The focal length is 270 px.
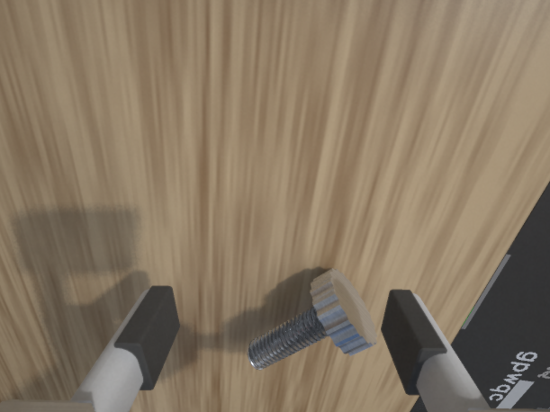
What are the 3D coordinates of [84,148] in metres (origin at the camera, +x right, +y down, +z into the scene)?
(-0.087, -0.026, 0.126)

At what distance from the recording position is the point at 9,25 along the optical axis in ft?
0.353

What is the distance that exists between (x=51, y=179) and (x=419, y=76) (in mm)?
171

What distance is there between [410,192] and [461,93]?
4.4cm

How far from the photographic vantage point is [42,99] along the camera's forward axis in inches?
4.66

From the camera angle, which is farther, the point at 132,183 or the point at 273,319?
the point at 273,319

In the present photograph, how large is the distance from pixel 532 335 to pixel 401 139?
14.7cm

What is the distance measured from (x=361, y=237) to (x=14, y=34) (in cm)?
16.9

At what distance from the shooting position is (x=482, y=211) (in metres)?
0.125

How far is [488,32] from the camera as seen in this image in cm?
9.6

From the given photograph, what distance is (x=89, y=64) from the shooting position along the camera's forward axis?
11.1 cm

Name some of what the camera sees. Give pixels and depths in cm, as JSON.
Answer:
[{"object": "bolt", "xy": [307, 329], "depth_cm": 13.0}]

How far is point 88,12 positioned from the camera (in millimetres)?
104

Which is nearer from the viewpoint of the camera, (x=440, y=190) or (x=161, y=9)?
(x=161, y=9)

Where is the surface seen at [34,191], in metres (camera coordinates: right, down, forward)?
(-0.120, -0.007, 0.138)

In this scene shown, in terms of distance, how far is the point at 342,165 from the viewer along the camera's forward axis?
0.121 meters

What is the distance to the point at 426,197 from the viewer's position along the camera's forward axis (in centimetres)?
12.4

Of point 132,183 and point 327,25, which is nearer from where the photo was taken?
point 327,25
